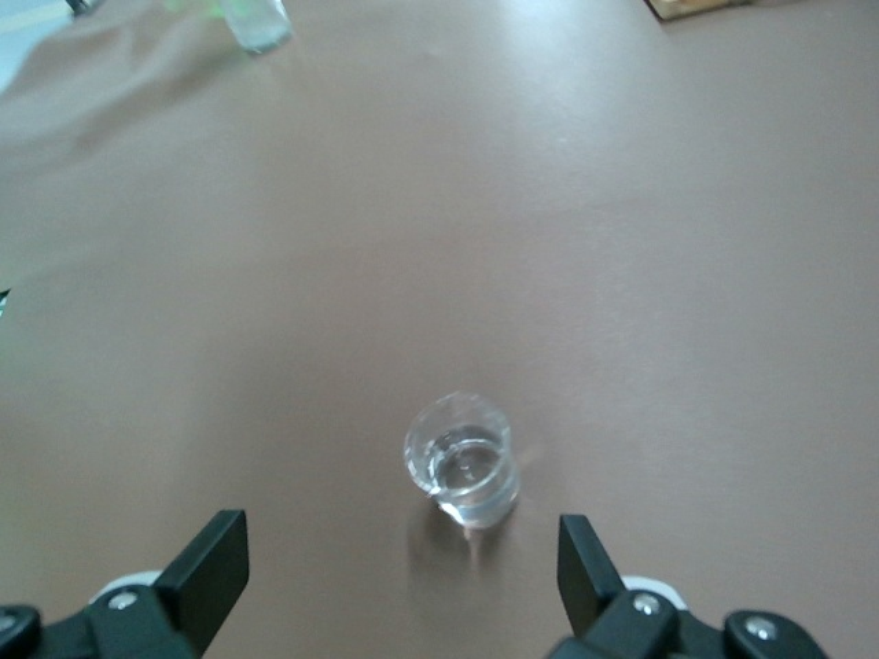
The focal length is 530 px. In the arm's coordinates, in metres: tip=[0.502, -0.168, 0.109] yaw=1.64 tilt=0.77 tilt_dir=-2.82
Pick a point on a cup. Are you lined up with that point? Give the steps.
Cup: at (456, 452)
Where the gripper would land if lowered straight down: (477, 591)
Error right in the picture ≈ -0.007 m
Error up in the picture ≈ 0.070 m
Picture right, in the arm's axes = (cos(yaw), sin(yaw)) = (cos(1.64), sin(1.64)) = (-0.069, 0.998)
Picture up, in the arm's axes = (-sin(yaw), cos(yaw)) = (-0.998, -0.069)
Move = error right × picture right + error up × picture up = -0.007 × (-0.069, 0.998) + 0.070 × (-0.998, -0.069) = (-0.069, -0.012) m
New position = tip + move = (0.502, -0.168) + (-0.069, -0.012) = (0.433, -0.180) m
Distance to move = √((-0.069)² + (-0.012)²) = 0.070 m
Lined up (within 0.02 m)? 0.070 ≥ 0.02, so no
